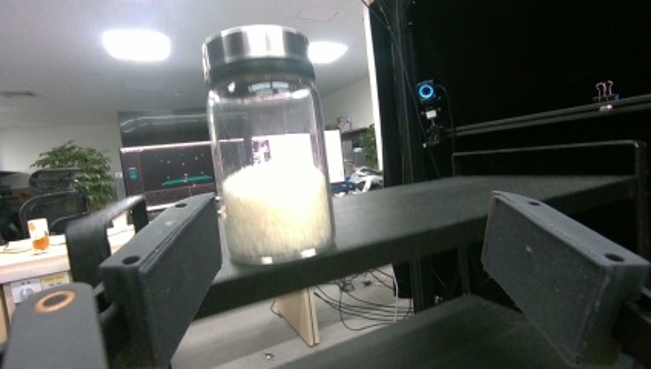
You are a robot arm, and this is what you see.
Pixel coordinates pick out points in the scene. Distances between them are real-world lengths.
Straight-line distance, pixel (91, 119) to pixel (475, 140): 4.63 m.
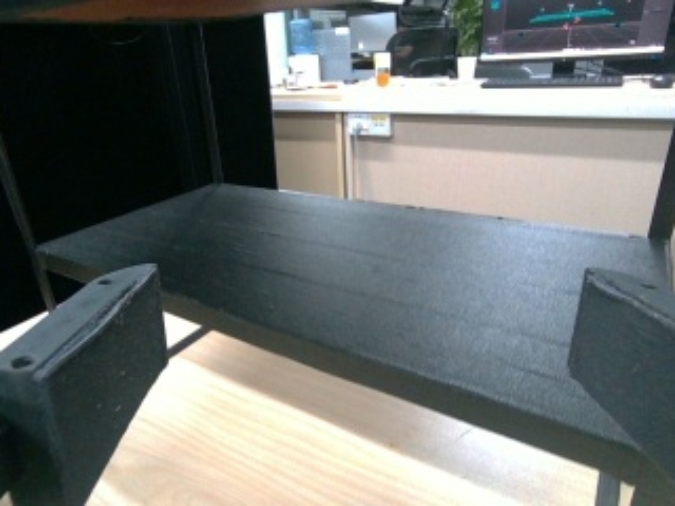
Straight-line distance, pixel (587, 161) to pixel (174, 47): 1.14 m.
